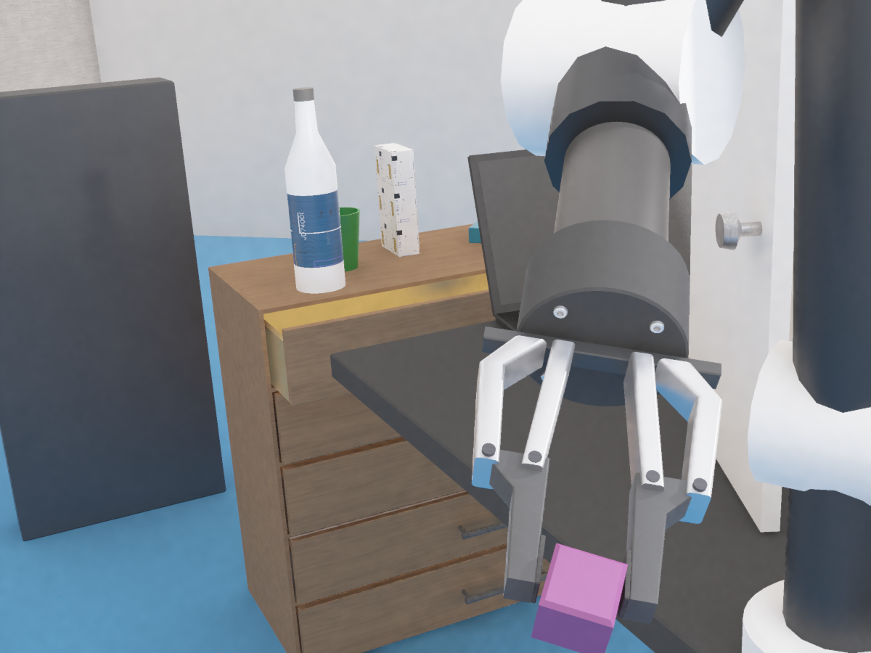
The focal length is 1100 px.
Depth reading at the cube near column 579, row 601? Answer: 1.0 feet.
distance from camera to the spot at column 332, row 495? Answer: 5.6 feet.
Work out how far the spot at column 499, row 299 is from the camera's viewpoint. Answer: 4.3 feet.
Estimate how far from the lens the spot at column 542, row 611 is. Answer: 1.0 feet.
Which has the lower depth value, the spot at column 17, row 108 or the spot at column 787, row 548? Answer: The spot at column 787, row 548.
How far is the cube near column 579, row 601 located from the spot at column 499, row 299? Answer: 3.3 feet.
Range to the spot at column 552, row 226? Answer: 4.4 feet.
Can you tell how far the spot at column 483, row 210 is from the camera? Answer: 4.3 feet.
